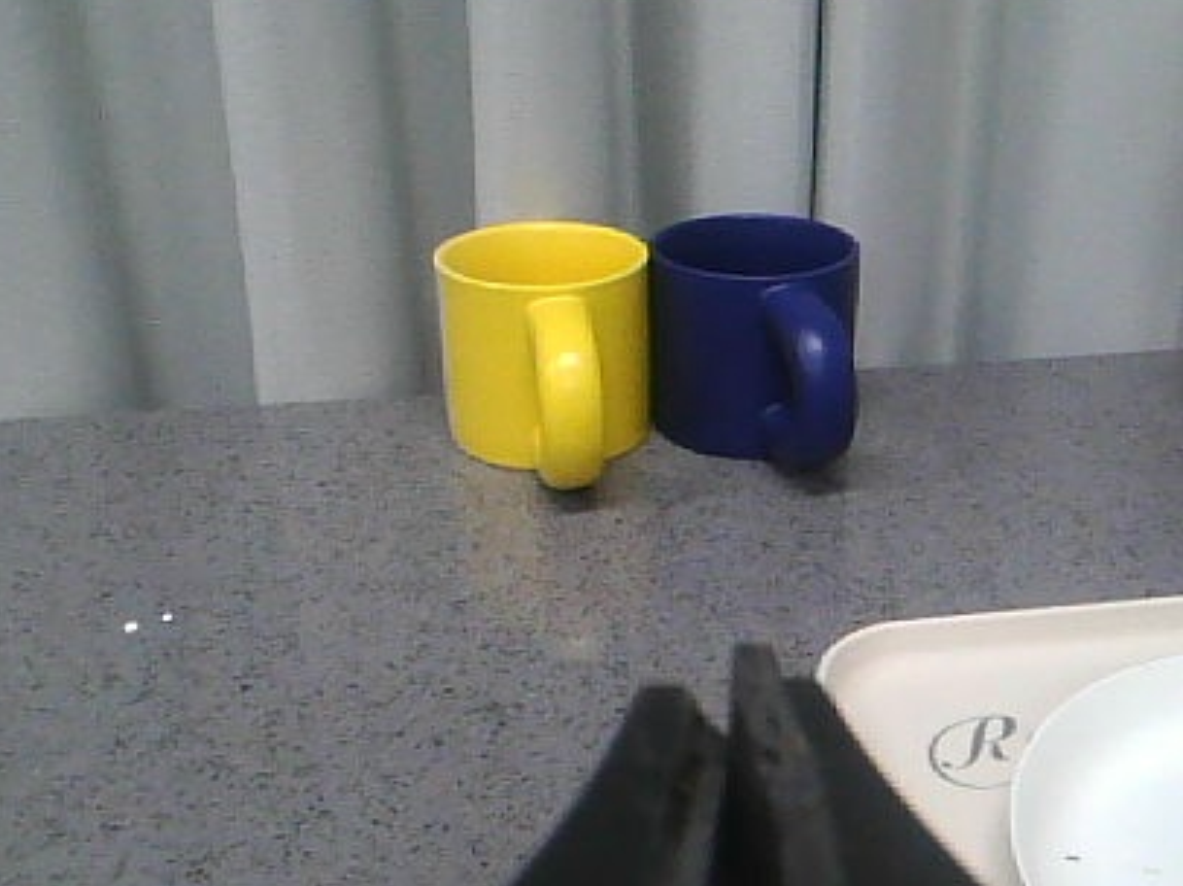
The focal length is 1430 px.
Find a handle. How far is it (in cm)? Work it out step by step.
Pixel: (566, 441)
Edge pixels: (562, 297), (571, 487)
Span in the image = √((571 - 562)² + (487 - 297)²) = 190 px
Actual span ≈ 7.3 cm
Distance from the camera = focal length · actual span / span in the image = 1430 · 7.3 / 190 = 54.9 cm
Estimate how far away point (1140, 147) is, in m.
0.660
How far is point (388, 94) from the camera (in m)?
0.628
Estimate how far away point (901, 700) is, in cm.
44.2
